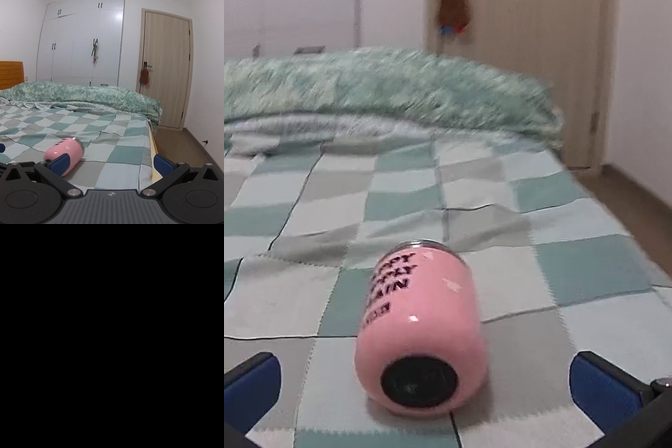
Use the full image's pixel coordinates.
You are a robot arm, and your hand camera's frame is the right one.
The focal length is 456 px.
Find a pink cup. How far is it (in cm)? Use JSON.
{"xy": [419, 328], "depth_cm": 24.6}
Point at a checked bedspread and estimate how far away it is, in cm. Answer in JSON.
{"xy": [283, 228], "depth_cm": 51.4}
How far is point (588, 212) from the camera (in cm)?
50.5
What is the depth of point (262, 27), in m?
1.714
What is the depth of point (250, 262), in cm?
40.9
